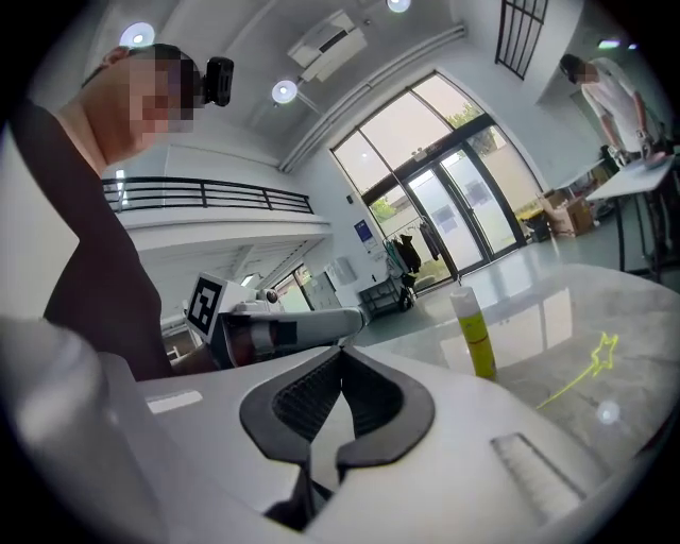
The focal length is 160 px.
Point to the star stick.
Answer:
(595, 367)

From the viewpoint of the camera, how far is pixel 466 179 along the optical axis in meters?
2.427

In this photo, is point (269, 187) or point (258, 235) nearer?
point (258, 235)

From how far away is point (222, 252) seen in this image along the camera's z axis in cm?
252.6

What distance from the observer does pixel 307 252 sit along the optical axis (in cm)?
445.7

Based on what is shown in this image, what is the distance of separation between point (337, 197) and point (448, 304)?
127.25 inches

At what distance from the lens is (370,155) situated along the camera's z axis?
3301 mm

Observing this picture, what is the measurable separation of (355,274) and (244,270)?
9.225ft

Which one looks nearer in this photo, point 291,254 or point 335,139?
point 335,139

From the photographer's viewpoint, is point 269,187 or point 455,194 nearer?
point 455,194

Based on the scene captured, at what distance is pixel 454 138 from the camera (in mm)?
2286

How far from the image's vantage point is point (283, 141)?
3906 millimetres

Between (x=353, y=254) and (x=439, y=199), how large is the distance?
2212 mm

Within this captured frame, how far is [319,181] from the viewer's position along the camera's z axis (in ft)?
12.557

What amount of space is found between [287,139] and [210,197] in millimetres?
3243

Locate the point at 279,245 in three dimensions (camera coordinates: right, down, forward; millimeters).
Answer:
(-1486, -531, 3633)

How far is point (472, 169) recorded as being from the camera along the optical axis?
91.29 inches

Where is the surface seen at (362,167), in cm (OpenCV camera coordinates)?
(48.0, -242.2, 345.9)
